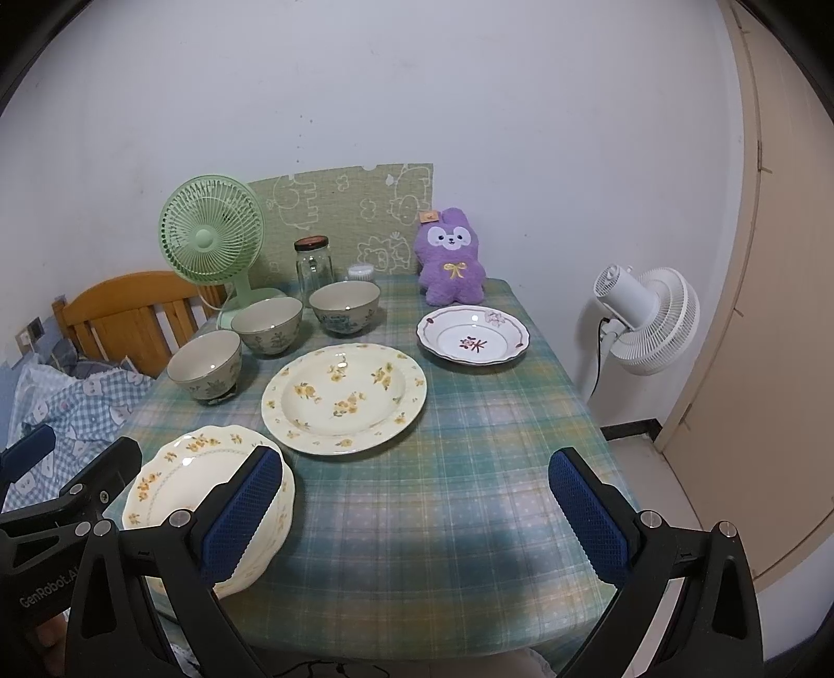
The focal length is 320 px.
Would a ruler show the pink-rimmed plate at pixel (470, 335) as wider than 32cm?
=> No
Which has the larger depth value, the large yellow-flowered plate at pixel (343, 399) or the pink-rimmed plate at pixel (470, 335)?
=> pink-rimmed plate
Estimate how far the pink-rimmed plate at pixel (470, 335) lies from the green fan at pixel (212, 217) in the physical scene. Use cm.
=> 49.1
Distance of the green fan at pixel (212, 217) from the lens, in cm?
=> 43.2
